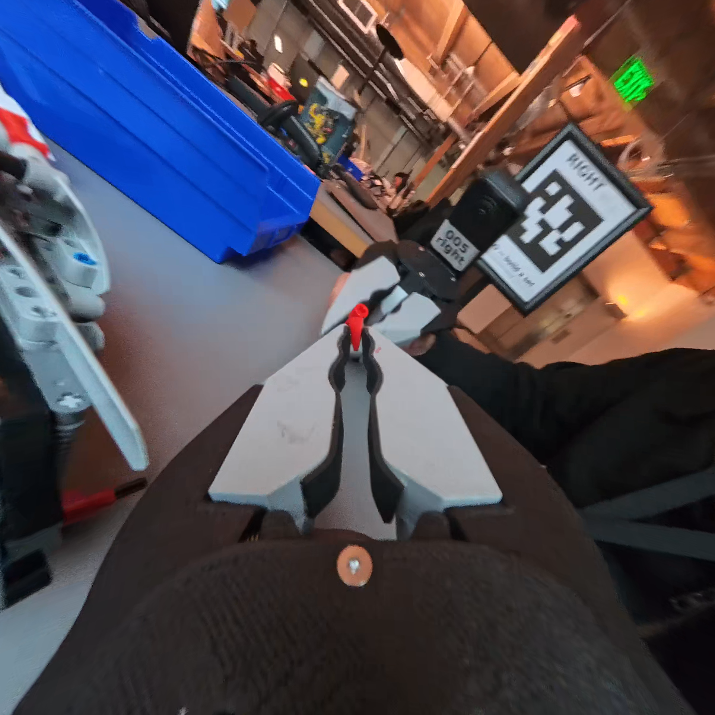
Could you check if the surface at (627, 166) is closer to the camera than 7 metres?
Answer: yes
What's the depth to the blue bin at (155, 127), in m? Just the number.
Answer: 0.235
